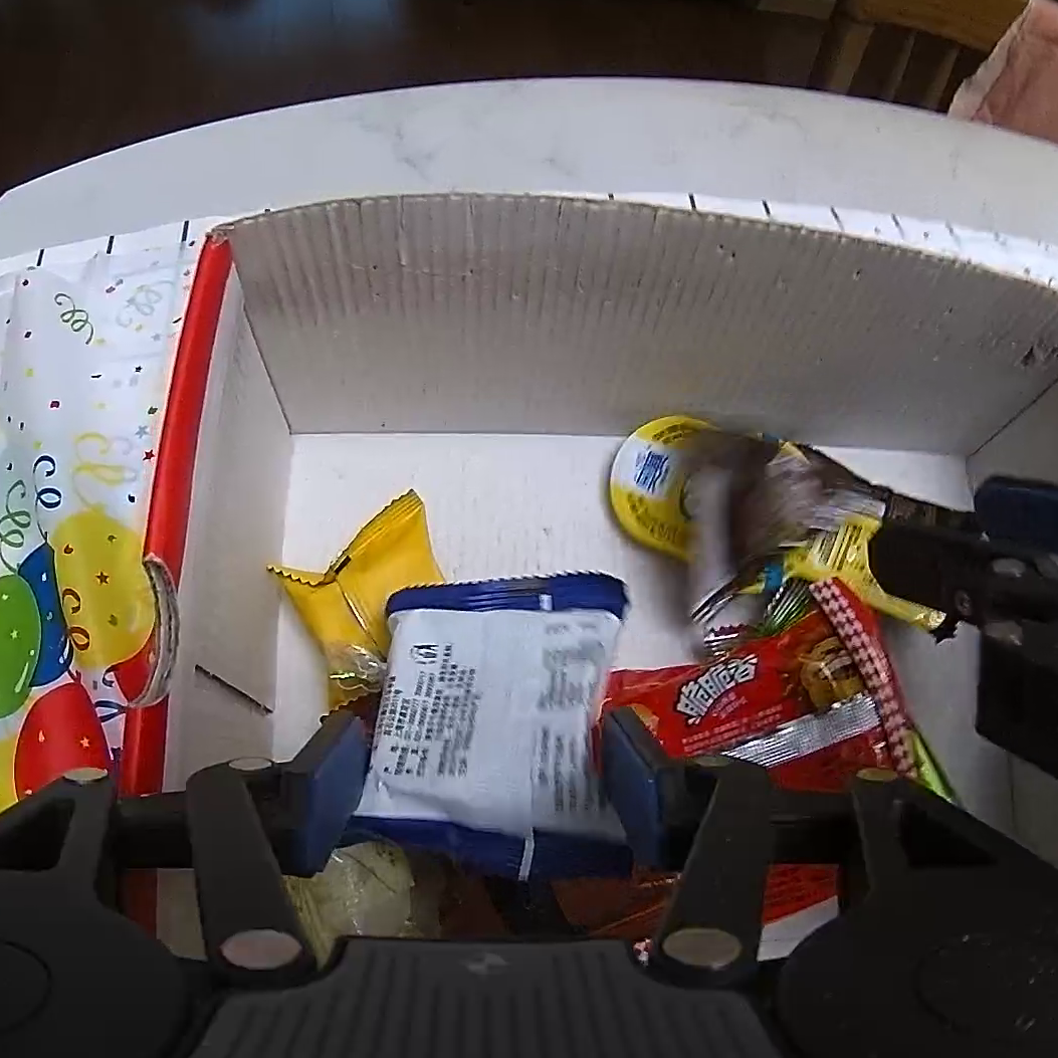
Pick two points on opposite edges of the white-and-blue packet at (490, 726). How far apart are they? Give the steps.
Physical span ≈ 6.3 cm
Opposite edges: (489, 580), (491, 872)
Apparent span = sqrt((491 - 489)^2 + (872 - 580)^2) = 292 px
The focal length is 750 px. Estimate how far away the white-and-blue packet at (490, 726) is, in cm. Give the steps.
Depth = focal length * physical span / apparent span = 750 * 6.3 / 292 = 16.2 cm
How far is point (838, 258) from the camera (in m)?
0.179
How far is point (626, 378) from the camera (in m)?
0.234
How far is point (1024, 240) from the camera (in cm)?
32.4
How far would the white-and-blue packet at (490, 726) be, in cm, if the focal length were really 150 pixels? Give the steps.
Depth = focal length * physical span / apparent span = 150 * 6.3 / 292 = 3.2 cm
